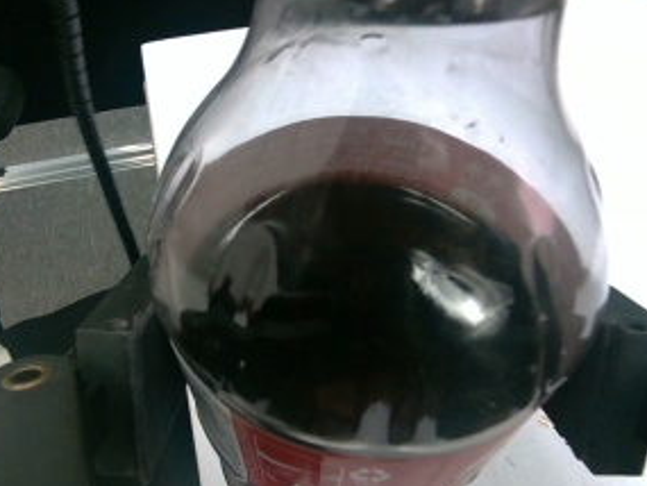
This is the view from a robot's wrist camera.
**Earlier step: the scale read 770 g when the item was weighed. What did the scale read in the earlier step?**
The scale read 770 g.

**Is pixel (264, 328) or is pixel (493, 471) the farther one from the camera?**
Pixel (493, 471), I'd say.

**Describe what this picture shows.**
A close-up of a clear bottle with a red label, partly filled with dark liquid, sits between two black gripper jaws with a white surface behind it.

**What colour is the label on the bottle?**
The label is mostly red.

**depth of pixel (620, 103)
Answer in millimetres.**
About 373mm.

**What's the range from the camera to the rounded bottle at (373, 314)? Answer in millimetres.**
It's about 60mm away.

